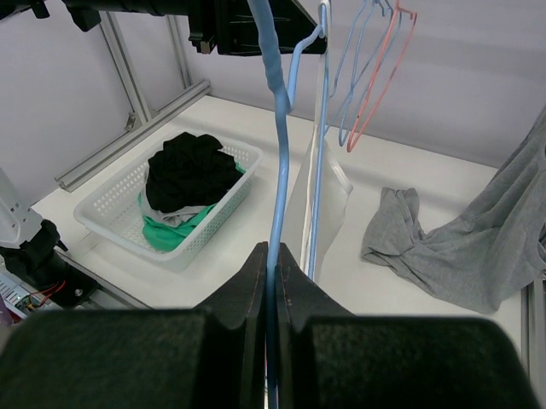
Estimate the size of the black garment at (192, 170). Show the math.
Real size: about 19.9 cm
Edges: (146, 194), (226, 154)
Apparent size = sqrt((226 - 146)^2 + (194 - 154)^2) = 89 px
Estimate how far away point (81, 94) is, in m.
0.871
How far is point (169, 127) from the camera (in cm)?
103.7
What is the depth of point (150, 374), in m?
0.030
